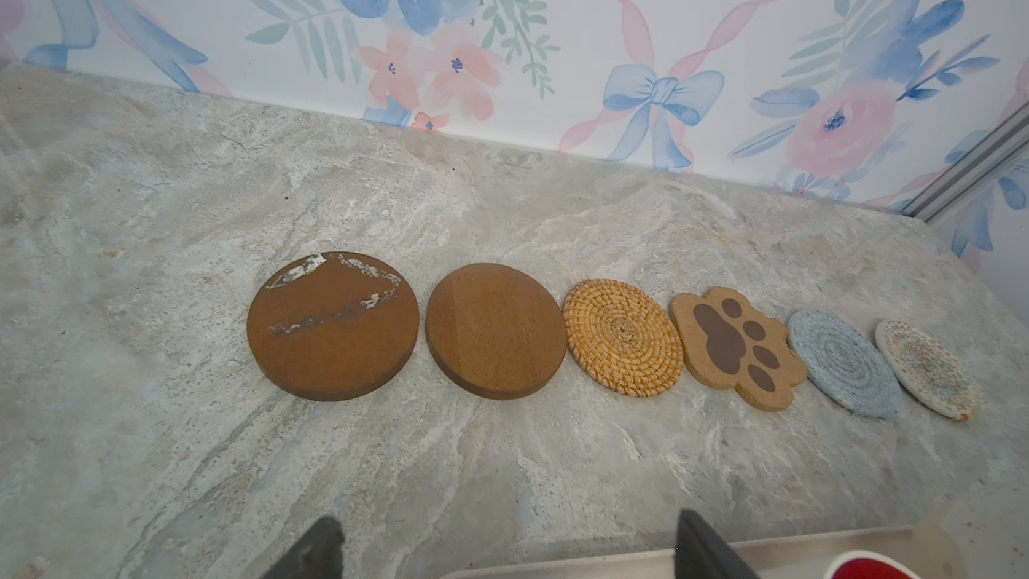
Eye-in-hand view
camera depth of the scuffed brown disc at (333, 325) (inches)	10.9
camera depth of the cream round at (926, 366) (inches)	16.2
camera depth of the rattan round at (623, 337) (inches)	13.4
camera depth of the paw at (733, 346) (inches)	14.3
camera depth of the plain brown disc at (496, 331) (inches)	12.0
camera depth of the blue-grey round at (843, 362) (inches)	15.2
